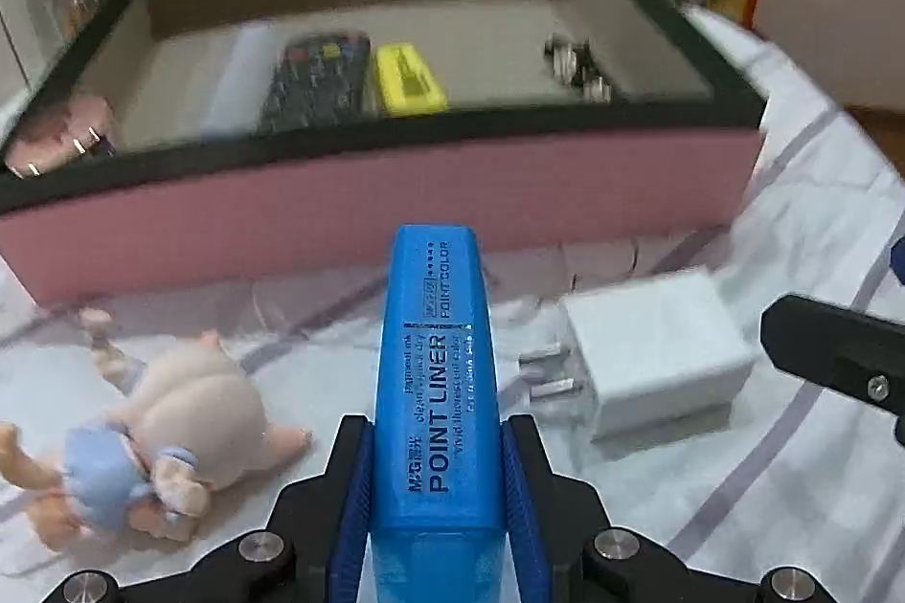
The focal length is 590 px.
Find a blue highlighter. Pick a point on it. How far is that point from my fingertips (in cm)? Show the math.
Where the fingertips would meet: pixel (430, 434), depth: about 13.1 cm
Blue highlighter: pixel (437, 500), depth: about 9.9 cm
Ahead = object depth - fingertip depth = 9.9 - 13.1 = -3.2 cm
Right of the fingertips: about 0.1 cm
Down from the fingertips: about 0.4 cm
Straight-line distance = sqrt(ahead^2 + right^2 + down^2) = sqrt((-3.2)^2 + 0.1^2 + 0.4^2) = 3.2 cm
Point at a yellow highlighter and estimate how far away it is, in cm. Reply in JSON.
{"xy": [410, 90], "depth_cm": 24.3}
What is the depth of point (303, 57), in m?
0.273
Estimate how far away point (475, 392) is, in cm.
11.3
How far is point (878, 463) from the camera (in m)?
0.142
